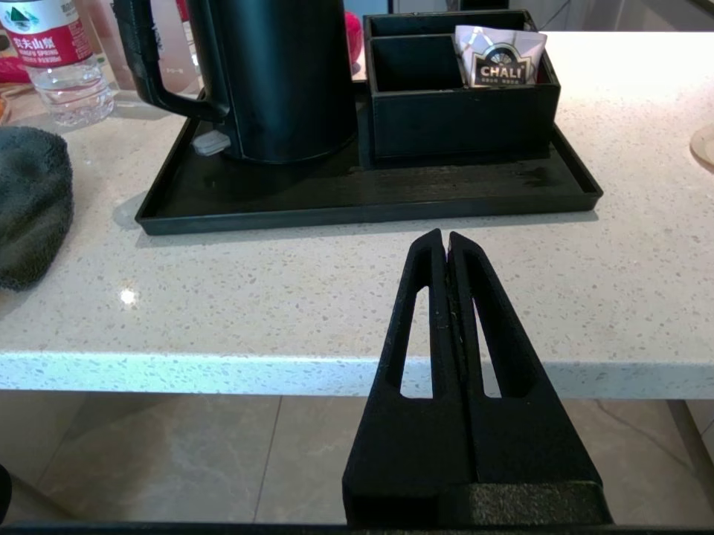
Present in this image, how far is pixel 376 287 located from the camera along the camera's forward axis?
1.118ft

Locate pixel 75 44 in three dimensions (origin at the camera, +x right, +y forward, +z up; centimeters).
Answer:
(-26.8, 49.1, 21.4)

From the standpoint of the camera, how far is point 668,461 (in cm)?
102.2

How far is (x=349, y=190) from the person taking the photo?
1.362 ft

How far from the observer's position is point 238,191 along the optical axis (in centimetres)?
42.3

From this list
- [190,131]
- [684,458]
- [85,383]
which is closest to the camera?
[85,383]

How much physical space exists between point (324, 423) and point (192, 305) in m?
0.937

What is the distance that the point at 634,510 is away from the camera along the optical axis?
967 mm

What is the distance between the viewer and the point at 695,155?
0.426 meters

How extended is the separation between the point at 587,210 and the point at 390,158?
0.179 m

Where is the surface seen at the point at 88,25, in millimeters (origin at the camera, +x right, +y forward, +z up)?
(-263, 506, 239)

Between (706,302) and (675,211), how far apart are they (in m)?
0.102

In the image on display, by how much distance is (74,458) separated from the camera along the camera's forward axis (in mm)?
1203

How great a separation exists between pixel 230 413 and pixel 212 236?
37.96 inches

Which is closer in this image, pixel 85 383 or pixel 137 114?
pixel 85 383

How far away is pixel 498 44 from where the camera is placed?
0.422 metres

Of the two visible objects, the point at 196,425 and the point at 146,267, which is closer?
the point at 146,267

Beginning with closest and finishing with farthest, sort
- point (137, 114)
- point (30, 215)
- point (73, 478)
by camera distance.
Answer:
point (30, 215) → point (137, 114) → point (73, 478)

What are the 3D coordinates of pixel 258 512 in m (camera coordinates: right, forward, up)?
(-0.212, 1.066, -0.535)

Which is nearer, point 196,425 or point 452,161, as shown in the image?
point 452,161

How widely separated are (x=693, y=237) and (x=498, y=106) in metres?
0.191

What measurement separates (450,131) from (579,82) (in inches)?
9.55

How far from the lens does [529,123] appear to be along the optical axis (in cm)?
42.7
